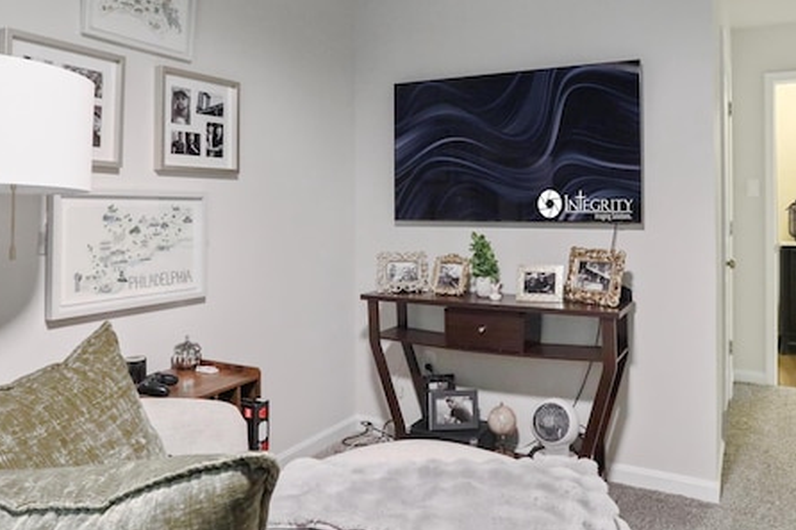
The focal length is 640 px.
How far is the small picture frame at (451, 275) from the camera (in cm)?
301.5
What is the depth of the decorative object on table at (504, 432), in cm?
289.6
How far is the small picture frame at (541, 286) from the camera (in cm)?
283.4
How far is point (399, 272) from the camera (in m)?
3.098
